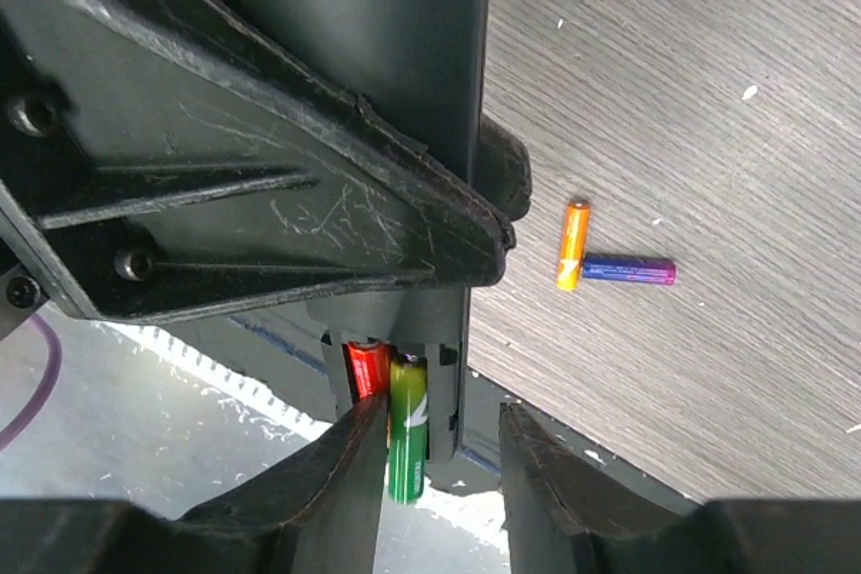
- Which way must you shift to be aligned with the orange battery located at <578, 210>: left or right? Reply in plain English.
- Hmm, right.
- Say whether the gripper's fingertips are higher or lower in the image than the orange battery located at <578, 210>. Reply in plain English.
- In the image, the gripper's fingertips appear lower than the orange battery located at <578, 210>.
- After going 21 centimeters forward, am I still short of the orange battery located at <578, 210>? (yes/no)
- No
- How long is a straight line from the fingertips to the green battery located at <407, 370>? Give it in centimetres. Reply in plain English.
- About 1.6 centimeters.
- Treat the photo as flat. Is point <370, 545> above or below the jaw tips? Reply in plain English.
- Point <370, 545> appears below the jaw tips in the photo.
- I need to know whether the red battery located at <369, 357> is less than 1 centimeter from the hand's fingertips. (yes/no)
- No
